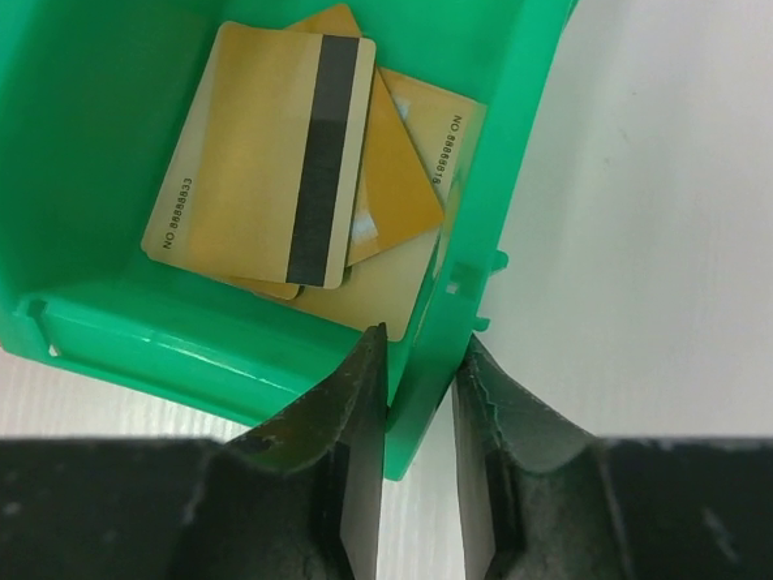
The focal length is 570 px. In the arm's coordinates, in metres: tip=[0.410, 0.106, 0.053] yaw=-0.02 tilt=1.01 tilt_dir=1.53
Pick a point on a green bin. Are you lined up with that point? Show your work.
Green bin: pixel (50, 141)
Spot straight below the gripper: (420, 337)
Gap right in the picture: about -0.094 m
Gap up in the picture: about 0.050 m
Picture right, in the arm's axes = (cos(yaw), sin(yaw)) = (cos(-0.02), sin(-0.02)) = (1.000, -0.020)
Picture up, in the arm's axes = (-sin(yaw), cos(yaw)) = (0.020, 1.000)
Move = gap right * picture right + gap up * picture up = -0.094 * (1.000, -0.020) + 0.050 * (0.020, 1.000) = (-0.093, 0.052) m
New position = tip + move = (0.410, 0.106) + (-0.093, 0.052) = (0.317, 0.158) m
Length of the move = sqrt((-0.093)^2 + 0.052^2) = 0.107 m
Lined up (within 0.02 m)? 0.107 >= 0.02, so no
